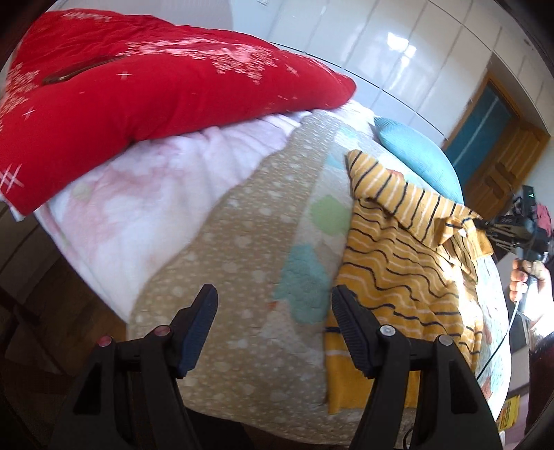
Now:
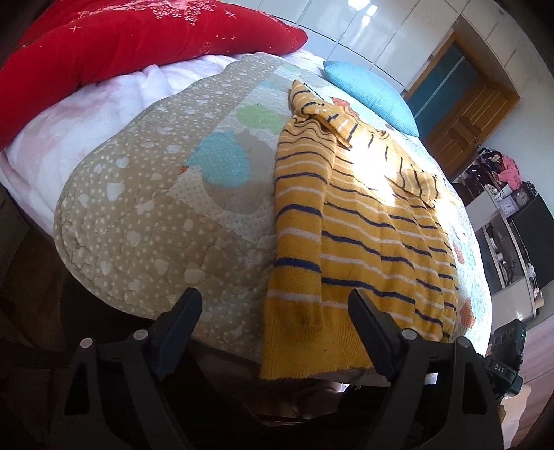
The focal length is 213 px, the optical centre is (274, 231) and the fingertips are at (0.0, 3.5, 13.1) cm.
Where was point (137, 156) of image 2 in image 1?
[222, 284]
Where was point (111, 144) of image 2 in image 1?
[188, 261]
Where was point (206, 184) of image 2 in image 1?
[294, 322]
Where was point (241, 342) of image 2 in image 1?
[302, 434]
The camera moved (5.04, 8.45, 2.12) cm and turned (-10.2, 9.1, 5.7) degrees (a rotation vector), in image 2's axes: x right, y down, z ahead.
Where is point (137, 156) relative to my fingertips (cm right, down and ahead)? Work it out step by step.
Same point in image 1: (222, 284)
Lens distortion: too large to triangulate
Estimated depth ≈ 14.8 cm
Right of the camera ≈ -11.8 cm
Down from the camera ≈ -6.5 cm
Offset = (right, down, depth) - fingertips = (-11.8, -6.5, 14.8) - (0.0, 3.5, 13.1) = (-11.8, -10.0, 1.7) cm
Between the fingers? no
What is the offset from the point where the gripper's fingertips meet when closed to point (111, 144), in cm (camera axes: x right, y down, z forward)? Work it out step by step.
Same point in image 1: (188, 261)
Lens distortion: too large to triangulate
Estimated depth ≈ 14.2 cm
Right of the camera ≈ -15.1 cm
Down from the camera ≈ -8.0 cm
Offset = (right, down, depth) - fingertips = (-15.1, -8.0, 14.2) - (0.0, 3.5, 13.1) = (-15.1, -11.5, 1.1) cm
Between the fingers? no
